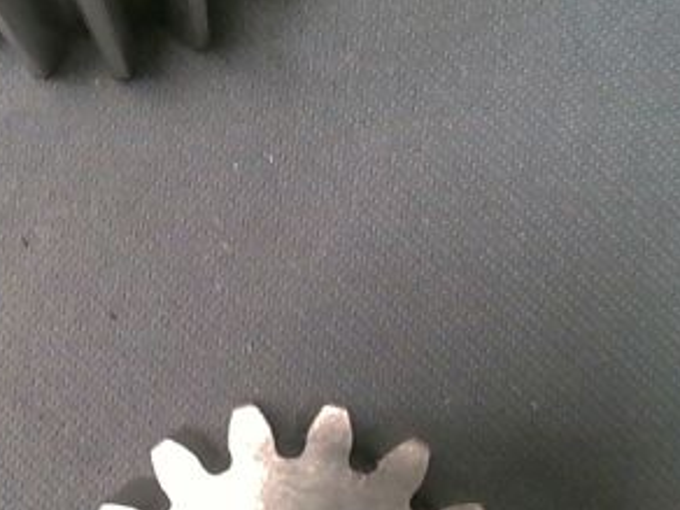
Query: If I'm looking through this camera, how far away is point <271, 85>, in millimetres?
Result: 105 mm
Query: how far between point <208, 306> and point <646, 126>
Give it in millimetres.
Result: 54 mm
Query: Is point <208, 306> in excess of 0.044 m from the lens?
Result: yes
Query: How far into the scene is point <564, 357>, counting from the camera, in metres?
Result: 0.105 m
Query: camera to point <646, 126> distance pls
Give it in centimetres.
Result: 10.9 cm
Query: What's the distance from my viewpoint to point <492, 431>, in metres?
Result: 0.103 m
